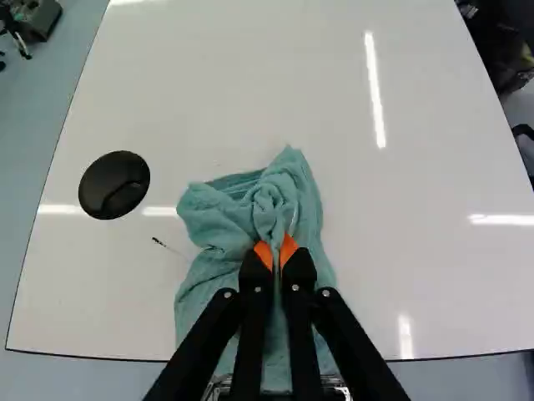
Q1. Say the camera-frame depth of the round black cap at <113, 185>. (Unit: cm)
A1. Roughly 24.0 centimetres.

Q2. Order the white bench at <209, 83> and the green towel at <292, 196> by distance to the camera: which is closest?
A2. The green towel.

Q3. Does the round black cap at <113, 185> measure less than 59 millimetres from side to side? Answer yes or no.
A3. No.

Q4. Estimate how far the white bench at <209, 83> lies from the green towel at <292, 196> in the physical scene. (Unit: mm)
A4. Roughly 216 millimetres.

